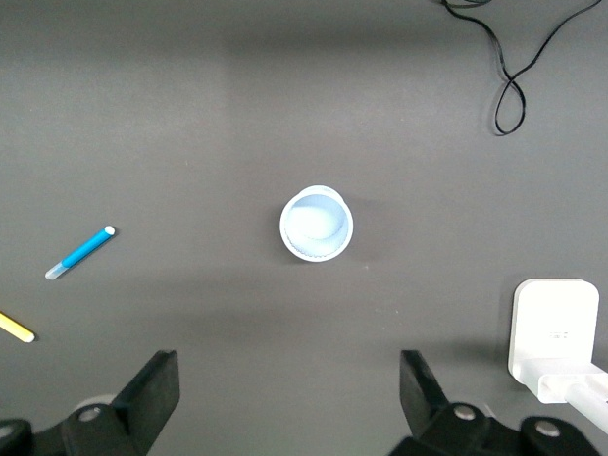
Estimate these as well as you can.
<question>Where along the depth axis is the pale blue cup seen at 316,224, counting from the camera?
A) 18.0 centimetres B) 10.2 centimetres C) 56.4 centimetres D) 31.9 centimetres</question>
<answer>C)</answer>
<question>Where along the depth axis is the blue marker seen at 81,252, counting from the camera?
A) 30.6 centimetres B) 58.1 centimetres</question>
<answer>B)</answer>
<question>Where along the depth axis is the surface at 366,77, counting from the camera?
A) 53.4 centimetres B) 24.6 centimetres C) 78.7 centimetres D) 36.2 centimetres</question>
<answer>A)</answer>
<question>Where along the depth axis is the surface at 67,359, counting from the camera?
A) 360.8 centimetres B) 112.1 centimetres C) 62.5 centimetres D) 201.1 centimetres</question>
<answer>C)</answer>
<question>Where along the depth axis is the surface at 468,152, counting from the camera?
A) 27.1 centimetres B) 54.6 centimetres</question>
<answer>B)</answer>
<question>Where along the depth axis is the surface at 195,277, counting from the camera?
A) 59.3 centimetres B) 211.5 centimetres C) 112.0 centimetres D) 399.6 centimetres</question>
<answer>A)</answer>
<question>Need depth of the surface at 479,268 from the camera.
A) 31.8 centimetres B) 57.5 centimetres C) 103.8 centimetres</question>
<answer>B)</answer>
<question>Estimate depth: the surface at 416,40.
A) 52.3 centimetres B) 25.8 centimetres</question>
<answer>A)</answer>
